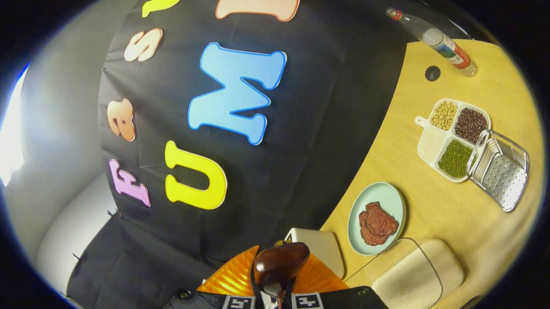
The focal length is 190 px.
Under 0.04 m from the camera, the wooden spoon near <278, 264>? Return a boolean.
False
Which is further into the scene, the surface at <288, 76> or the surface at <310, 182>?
surface at <310, 182>
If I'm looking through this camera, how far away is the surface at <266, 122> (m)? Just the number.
0.566
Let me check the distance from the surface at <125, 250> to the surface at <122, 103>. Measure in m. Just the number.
1.088
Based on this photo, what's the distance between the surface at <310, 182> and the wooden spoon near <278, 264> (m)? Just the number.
0.573
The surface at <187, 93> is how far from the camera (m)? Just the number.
0.542
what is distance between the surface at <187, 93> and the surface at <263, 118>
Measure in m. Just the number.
0.283
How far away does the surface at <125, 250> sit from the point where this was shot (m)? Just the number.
0.776
